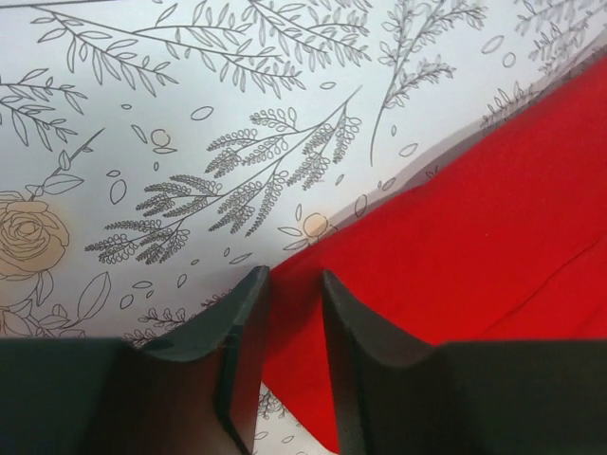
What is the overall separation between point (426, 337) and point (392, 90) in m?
0.11

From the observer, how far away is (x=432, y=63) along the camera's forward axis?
14.8cm

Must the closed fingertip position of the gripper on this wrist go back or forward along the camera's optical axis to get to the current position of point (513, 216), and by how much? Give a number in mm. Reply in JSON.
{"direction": "forward", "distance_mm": 19}

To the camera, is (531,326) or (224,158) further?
(531,326)

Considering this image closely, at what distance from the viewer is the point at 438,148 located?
0.527ft

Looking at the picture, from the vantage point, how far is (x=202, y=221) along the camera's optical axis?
0.14m

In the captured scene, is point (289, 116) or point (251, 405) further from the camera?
point (289, 116)

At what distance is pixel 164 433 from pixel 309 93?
0.395ft

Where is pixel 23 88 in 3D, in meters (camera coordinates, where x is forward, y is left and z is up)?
(0.111, 0.082, 0.043)

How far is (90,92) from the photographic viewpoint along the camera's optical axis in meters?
0.12

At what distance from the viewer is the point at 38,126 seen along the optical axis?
11.5 centimetres

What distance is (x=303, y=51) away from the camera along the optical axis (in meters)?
0.13

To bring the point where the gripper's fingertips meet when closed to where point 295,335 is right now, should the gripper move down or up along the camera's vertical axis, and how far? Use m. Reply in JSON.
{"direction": "down", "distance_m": 0.026}

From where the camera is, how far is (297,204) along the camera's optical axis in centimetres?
14.9

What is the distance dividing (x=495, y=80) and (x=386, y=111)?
2.13 inches

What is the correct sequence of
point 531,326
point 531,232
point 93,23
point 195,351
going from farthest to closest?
1. point 531,326
2. point 531,232
3. point 93,23
4. point 195,351

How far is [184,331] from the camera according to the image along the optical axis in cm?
8.3

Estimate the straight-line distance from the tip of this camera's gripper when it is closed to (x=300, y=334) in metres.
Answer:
0.03

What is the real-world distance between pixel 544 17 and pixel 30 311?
0.771 feet

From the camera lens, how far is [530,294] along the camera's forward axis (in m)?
0.19

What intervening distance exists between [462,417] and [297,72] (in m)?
0.13

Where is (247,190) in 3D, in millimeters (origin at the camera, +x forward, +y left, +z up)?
(141, 18, 15)

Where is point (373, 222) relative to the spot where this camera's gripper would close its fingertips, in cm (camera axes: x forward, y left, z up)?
(0.5, -3.3, 2.2)

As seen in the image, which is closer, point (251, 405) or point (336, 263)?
point (251, 405)

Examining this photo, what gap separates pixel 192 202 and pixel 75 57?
0.187ft

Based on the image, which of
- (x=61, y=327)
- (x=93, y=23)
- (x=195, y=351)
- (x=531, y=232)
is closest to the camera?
(x=195, y=351)

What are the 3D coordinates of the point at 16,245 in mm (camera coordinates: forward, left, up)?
(123, 93, -5)
